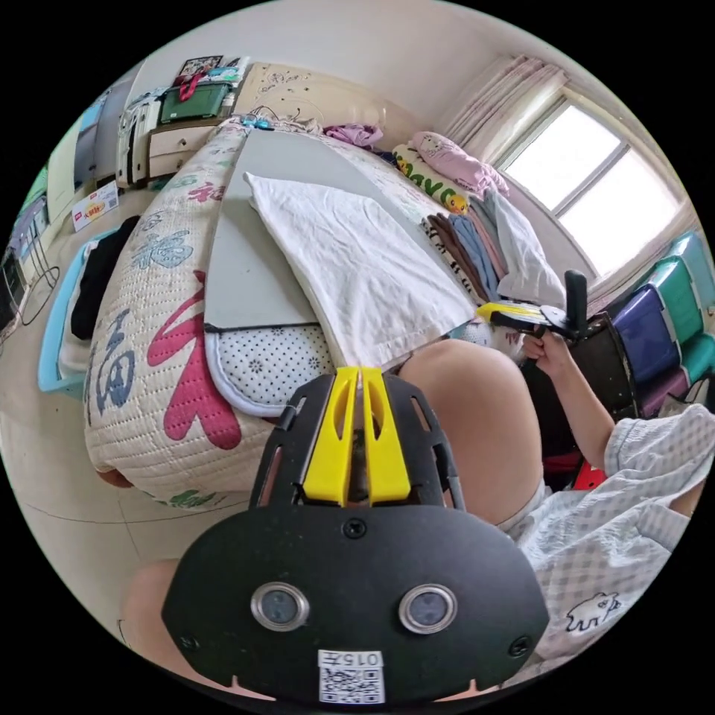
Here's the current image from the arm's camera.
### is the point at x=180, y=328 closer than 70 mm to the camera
no

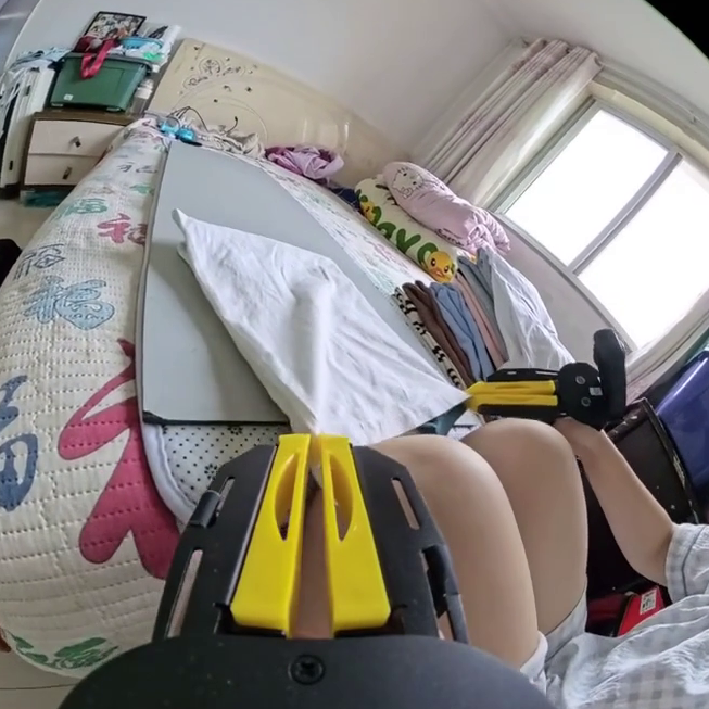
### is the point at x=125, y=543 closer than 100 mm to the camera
no

